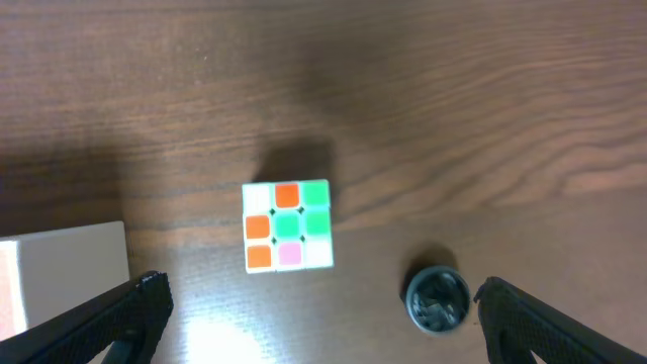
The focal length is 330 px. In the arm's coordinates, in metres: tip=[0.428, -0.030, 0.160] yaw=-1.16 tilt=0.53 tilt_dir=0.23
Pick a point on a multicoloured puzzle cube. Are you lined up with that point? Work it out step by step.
Multicoloured puzzle cube: at (286, 206)
Going straight down, the gripper lands at: (301, 250)
Error right in the picture ~ -0.010 m
Error up in the picture ~ 0.028 m
Picture right, in the arm's axes = (cos(yaw), sin(yaw)) = (cos(-1.16), sin(-1.16)) = (0.399, -0.917)
Picture up, in the arm's axes = (-sin(yaw), cos(yaw)) = (0.917, 0.399)
Move = error right * picture right + error up * picture up = -0.010 * (0.399, -0.917) + 0.028 * (0.917, 0.399) = (0.022, 0.020) m
New position = tip + move = (0.428, -0.030) + (0.022, 0.020) = (0.450, -0.010) m
Distance to move = sqrt(0.022**2 + 0.020**2) = 0.030 m
Lined up (within 0.02 m)? 0.030 >= 0.02, so no
